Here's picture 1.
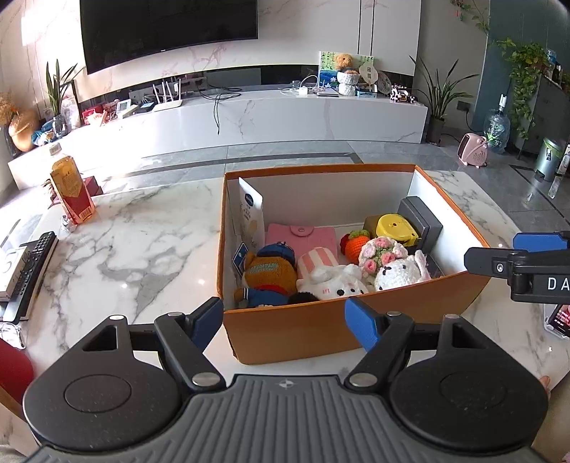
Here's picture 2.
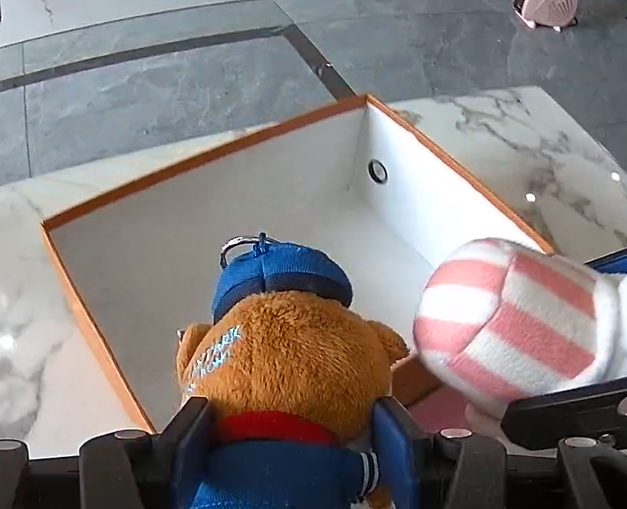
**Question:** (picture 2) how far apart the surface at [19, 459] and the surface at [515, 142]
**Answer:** Around 66.8 cm

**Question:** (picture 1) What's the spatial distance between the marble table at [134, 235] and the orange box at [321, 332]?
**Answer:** Around 34.7 cm

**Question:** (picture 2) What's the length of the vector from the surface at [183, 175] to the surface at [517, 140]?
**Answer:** Around 43.7 cm

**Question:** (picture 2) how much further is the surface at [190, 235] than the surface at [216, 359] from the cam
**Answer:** Around 29.7 cm

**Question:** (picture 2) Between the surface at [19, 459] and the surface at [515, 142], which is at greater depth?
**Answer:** The surface at [515, 142]

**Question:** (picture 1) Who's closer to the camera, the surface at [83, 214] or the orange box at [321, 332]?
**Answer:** The orange box at [321, 332]

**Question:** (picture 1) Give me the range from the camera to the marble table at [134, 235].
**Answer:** Around 40.5 cm

